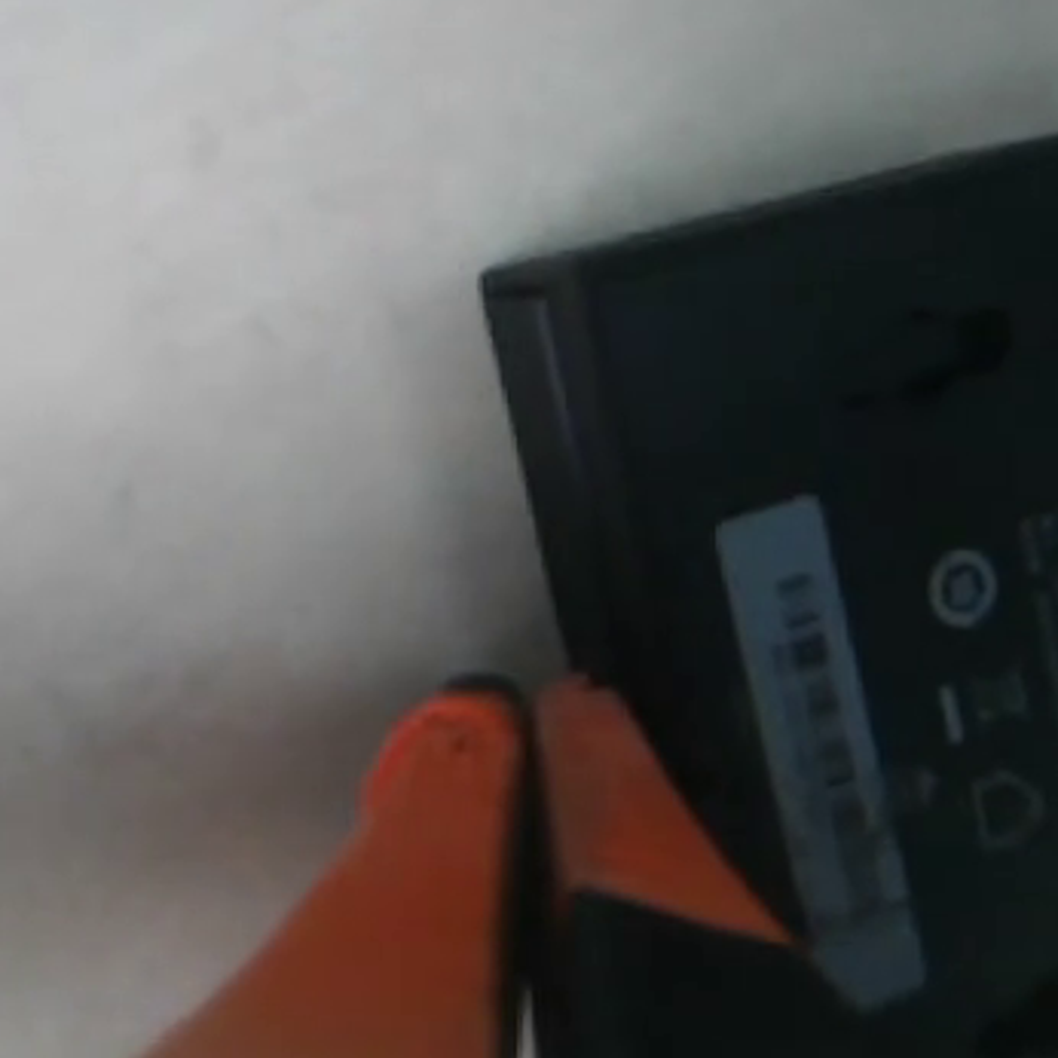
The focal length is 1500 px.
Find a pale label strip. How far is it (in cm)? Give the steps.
Location: (817, 732)
Edges: (764, 508), (879, 1005)
Apparent size = sqrt((879 - 764)^2 + (1005 - 508)^2) = 510 px
Physical size ≈ 3.8 cm
Depth = focal length * physical size / apparent size = 1500 * 3.8 / 510 = 11.2 cm
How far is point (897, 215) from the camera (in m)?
0.113
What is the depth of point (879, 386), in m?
0.112
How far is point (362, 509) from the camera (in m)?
0.126
